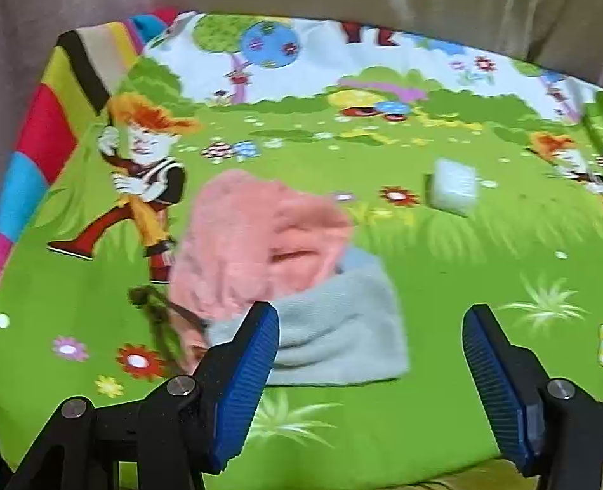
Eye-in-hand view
Input: Any idea how far the surface at column 95, row 50 is from the surface at column 322, row 194? Measure in cm. Leave out the unit.
Output: 30.6
Input: Please identify which of the surface at column 353, row 440 and the surface at column 322, row 194 is nearest the camera.
Output: surface at column 353, row 440
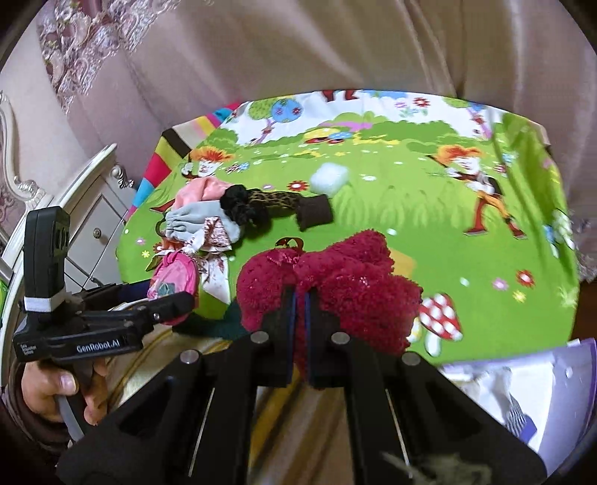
Input: Any idea how far the surface at column 281, row 404 is from the surface at column 380, row 215? Measure in cm. Leave out the unit.
Output: 27.1
Input: Please identify which of the surface at column 380, row 215 and the surface at column 137, row 67 is nearest the camera.
Output: surface at column 380, row 215
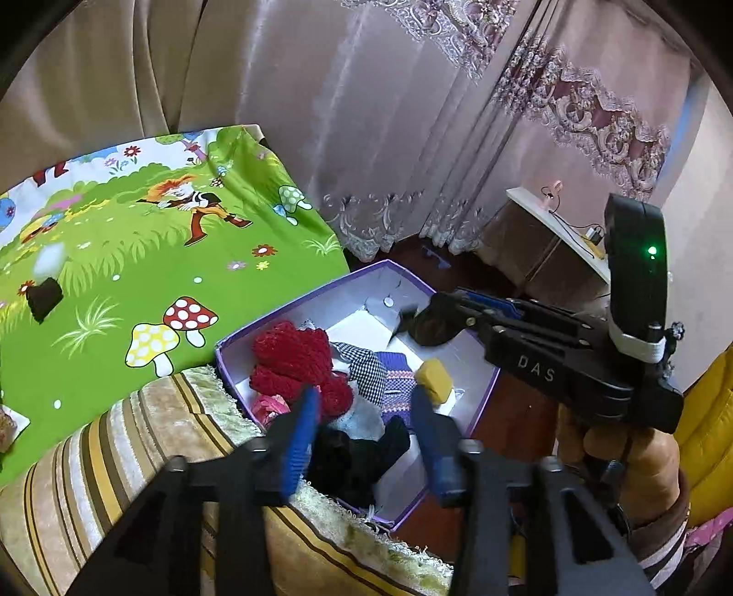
Input: Any idea how far the surface at column 139, row 450 is from the surface at column 244, row 247? Measure in cm. Leave out the unit.
Output: 31.1
Input: Please identify which of the surface at column 339, row 318 and the surface at column 214, row 267 is nearest the camera.
Output: surface at column 214, row 267
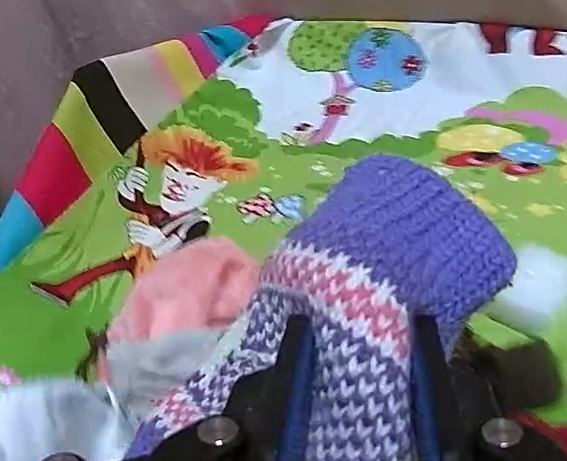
Input: Any idea how far the surface at column 333, row 141 is from the surface at column 12, row 357? Measure in cm. Leave out the unit.
Output: 38.0
Input: Please identify which of the surface at column 338, row 10 and the surface at column 145, row 192 is nearest the camera.
Output: surface at column 145, row 192
